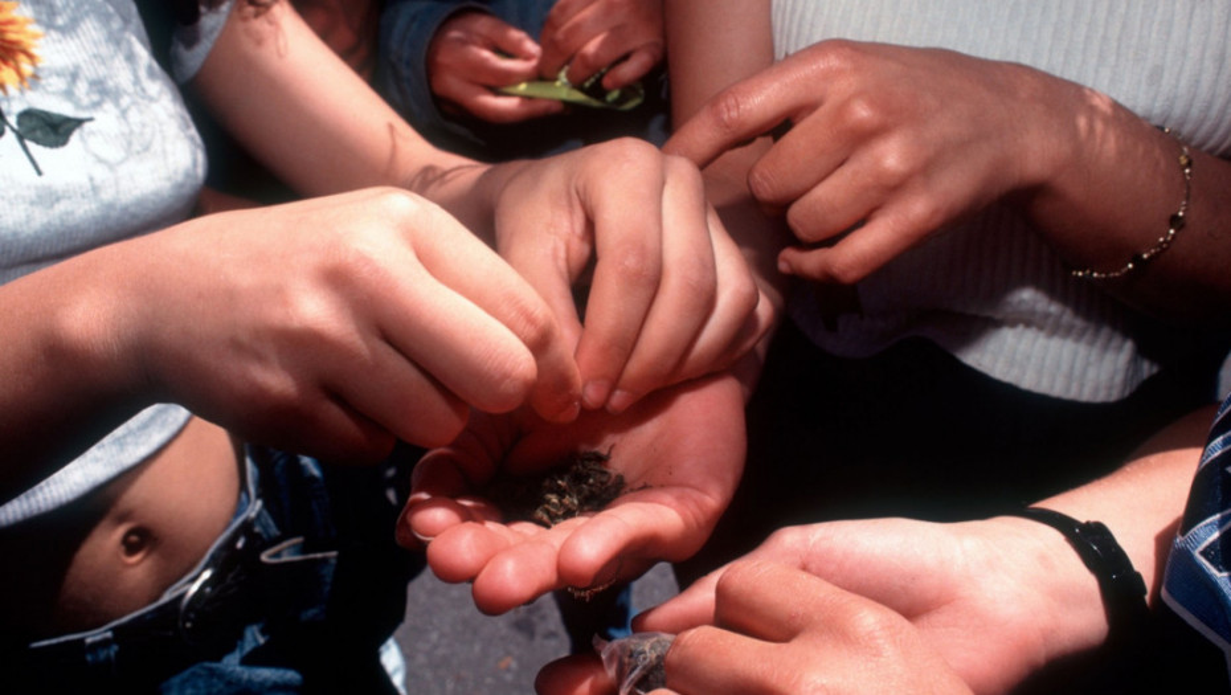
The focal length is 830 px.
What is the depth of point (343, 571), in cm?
34.9
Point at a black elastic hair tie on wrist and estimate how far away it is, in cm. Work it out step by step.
Pixel: (1103, 569)
Endpoints: (1039, 507), (1145, 625)
Apparent size = √((1145 − 1039)² + (625 − 507)²) = 159 px
Actual size ≈ 5.0 cm
Distance from the camera = focal length × actual size ÷ apparent size = 830 × 5.0 ÷ 159 = 26.1 cm
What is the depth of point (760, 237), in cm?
36.1
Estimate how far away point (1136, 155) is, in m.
0.283
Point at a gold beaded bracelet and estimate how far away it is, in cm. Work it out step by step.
Pixel: (1164, 238)
Endpoints: (1113, 278), (1191, 156)
Apparent size = √((1191 − 1113)² + (278 − 156)²) = 145 px
Actual size ≈ 5.1 cm
Distance from the camera = focal length × actual size ÷ apparent size = 830 × 5.1 ÷ 145 = 29.2 cm
